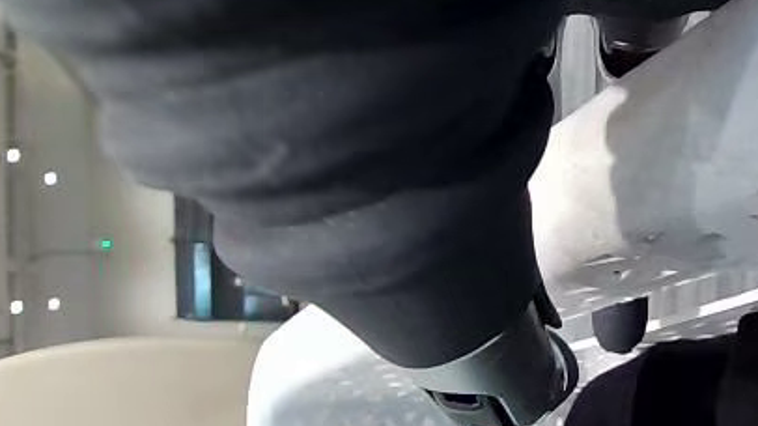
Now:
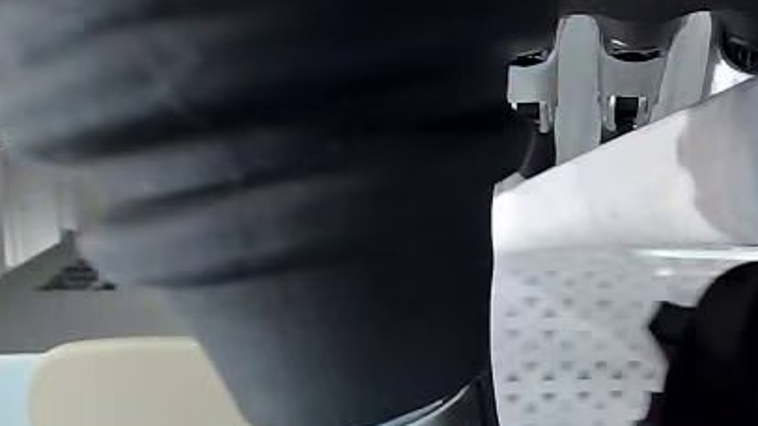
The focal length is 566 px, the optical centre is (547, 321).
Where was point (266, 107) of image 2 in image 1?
on the gripper
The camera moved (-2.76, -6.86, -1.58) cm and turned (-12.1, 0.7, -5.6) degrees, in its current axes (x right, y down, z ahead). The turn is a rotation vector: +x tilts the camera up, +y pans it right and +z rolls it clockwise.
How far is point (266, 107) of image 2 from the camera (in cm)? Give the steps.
Match in image 1: it moves with the camera, so can't triangulate
Depth by eye ≈ 4.5 cm
